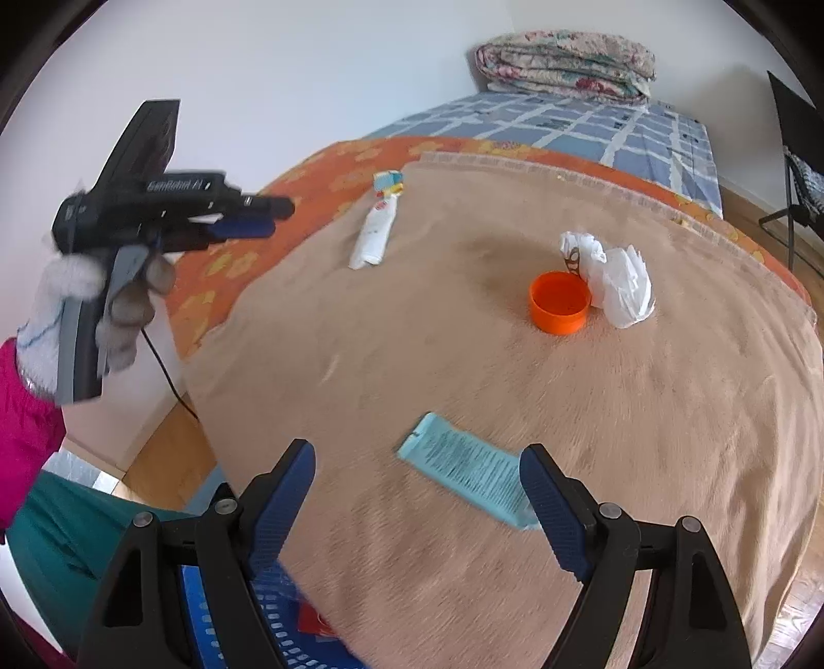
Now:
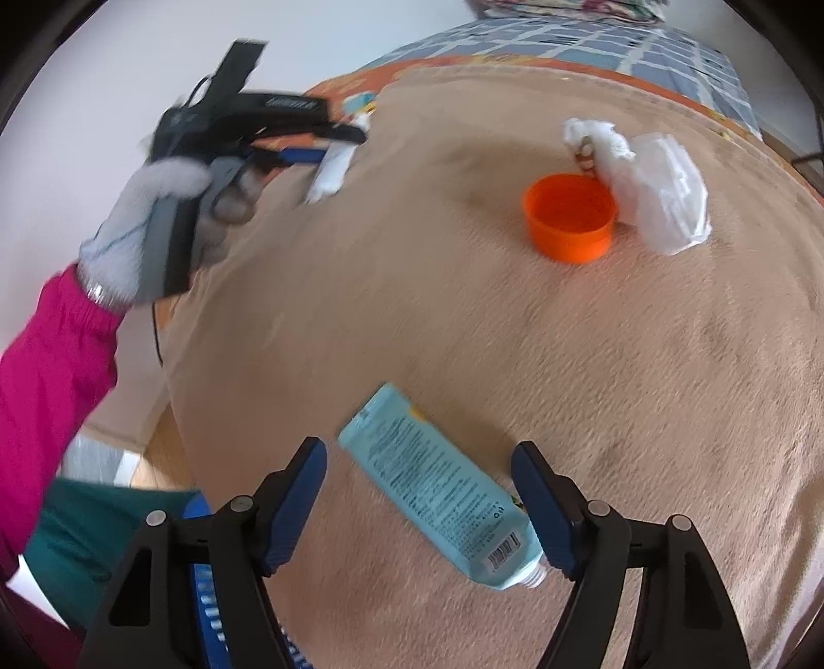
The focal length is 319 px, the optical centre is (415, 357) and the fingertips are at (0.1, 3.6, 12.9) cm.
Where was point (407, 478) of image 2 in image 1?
[460, 469]
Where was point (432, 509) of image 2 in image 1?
[482, 484]
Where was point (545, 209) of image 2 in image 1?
[542, 297]
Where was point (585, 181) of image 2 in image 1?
[571, 277]
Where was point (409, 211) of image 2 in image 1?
[441, 289]
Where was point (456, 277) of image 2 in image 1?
[480, 341]
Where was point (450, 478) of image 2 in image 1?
[491, 461]
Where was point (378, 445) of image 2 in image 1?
[432, 452]
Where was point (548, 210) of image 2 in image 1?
[544, 298]
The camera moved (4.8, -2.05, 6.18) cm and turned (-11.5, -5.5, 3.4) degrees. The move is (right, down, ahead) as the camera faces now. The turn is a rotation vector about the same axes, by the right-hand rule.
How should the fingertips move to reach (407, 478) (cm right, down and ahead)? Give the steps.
Same point in image 1: (460, 469)
Lens distortion: small
Corrected for the turn = (460, 469) rotated by (11.5, 5.5, -3.4) degrees = (493, 399)
Parallax in x = 493 - 407 = 86 px
Pixels from centre = 493 - 415 = 78 px
Depth = (focal length * move right - pixels from centre * move ahead) / parallax = (319 * 4.8 - 78 * 6.18) / 86 = (1531.2 - 482.04) / 86 = 1049.16 / 86 = 12.2 cm
Right of the camera: about -0.3 cm
Down from the camera: about 4.9 cm
From the fingertips = (right, down, depth) - fingertips = (-0.3, 4.9, 12.2) - (0.1, 3.6, 12.9) = (-0.4, 1.3, -0.7) cm
Between the fingers? maybe
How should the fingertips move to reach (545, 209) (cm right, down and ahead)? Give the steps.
Same point in image 1: (542, 297)
Lens distortion: too large to triangulate
Depth: about 14.2 cm
Right of the camera: about 6.7 cm
Down from the camera: about -7.7 cm
From the fingertips = (right, down, depth) - fingertips = (6.7, -7.7, 14.2) - (0.1, 3.6, 12.9) = (6.6, -11.3, 1.3) cm
Between the fingers? no
